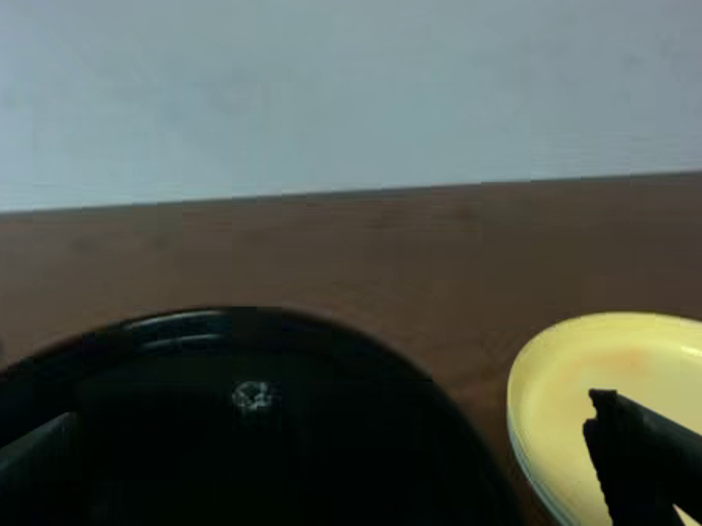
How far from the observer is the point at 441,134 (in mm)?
587

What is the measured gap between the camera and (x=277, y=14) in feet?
1.732

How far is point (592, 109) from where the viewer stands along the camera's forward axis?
0.568m

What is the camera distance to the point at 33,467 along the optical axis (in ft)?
0.250

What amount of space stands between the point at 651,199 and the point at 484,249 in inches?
8.30

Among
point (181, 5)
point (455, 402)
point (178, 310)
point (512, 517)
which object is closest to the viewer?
point (512, 517)

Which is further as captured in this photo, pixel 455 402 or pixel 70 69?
pixel 70 69

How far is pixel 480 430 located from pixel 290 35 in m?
0.441

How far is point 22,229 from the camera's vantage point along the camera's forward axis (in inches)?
22.52

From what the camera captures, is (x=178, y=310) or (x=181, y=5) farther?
(x=181, y=5)

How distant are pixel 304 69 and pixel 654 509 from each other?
544mm

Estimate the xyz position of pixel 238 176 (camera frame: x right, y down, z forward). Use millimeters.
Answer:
(-139, -107, 620)

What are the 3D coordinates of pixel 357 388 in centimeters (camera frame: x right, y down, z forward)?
(0.4, 8.0, 32.4)

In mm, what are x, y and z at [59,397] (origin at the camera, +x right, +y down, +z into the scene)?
(-197, 91, 330)

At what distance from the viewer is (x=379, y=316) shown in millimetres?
398

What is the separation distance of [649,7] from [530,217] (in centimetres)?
24.1

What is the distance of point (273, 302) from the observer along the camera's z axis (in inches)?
16.54

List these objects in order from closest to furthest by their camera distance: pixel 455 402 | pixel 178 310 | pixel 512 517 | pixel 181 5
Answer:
pixel 512 517, pixel 455 402, pixel 178 310, pixel 181 5

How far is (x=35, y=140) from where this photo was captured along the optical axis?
605 millimetres

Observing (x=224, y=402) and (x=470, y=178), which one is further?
(x=470, y=178)

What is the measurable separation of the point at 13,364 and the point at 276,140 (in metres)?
0.367

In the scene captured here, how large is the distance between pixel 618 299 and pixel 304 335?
0.245m

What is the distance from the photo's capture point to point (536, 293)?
0.413 metres
